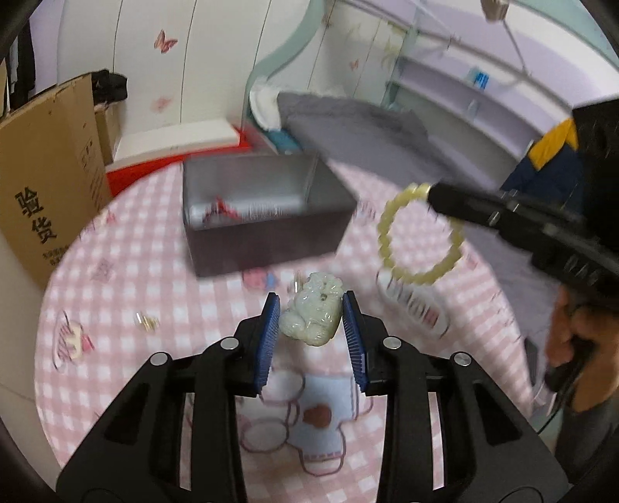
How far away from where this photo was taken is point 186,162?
0.620 ft

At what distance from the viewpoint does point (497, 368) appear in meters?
0.177

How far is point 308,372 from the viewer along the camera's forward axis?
0.157 m

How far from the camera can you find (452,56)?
1075mm

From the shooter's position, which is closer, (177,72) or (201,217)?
(201,217)

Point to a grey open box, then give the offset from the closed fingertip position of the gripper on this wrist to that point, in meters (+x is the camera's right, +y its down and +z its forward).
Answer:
(266,216), offset (-0.030, -0.050, 0.034)

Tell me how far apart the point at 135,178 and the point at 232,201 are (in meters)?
0.917

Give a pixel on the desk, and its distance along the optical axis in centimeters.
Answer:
(117, 293), 15.2 centimeters

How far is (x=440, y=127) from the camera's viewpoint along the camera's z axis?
4.607 feet

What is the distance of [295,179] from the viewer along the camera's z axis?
0.268 m

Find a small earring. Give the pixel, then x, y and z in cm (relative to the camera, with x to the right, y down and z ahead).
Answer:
(147, 322), at (-12.8, 6.6, 14.7)

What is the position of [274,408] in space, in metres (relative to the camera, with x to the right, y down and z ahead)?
(-0.025, 0.116, 0.132)

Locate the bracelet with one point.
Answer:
(419,233)

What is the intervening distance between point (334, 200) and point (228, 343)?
186 mm

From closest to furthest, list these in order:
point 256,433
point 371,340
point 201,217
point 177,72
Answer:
point 371,340 → point 256,433 → point 201,217 → point 177,72

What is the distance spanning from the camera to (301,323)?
117 mm

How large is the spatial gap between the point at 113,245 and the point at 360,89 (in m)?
1.814

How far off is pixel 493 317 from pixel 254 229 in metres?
0.305

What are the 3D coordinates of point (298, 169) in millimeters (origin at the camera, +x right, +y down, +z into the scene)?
(-14, -76, 258)

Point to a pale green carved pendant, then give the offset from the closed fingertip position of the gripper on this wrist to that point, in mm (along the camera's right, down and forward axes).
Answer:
[313, 318], offset (2, 7, -12)

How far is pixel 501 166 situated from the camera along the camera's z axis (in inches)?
42.55

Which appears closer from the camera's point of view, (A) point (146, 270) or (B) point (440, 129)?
(A) point (146, 270)
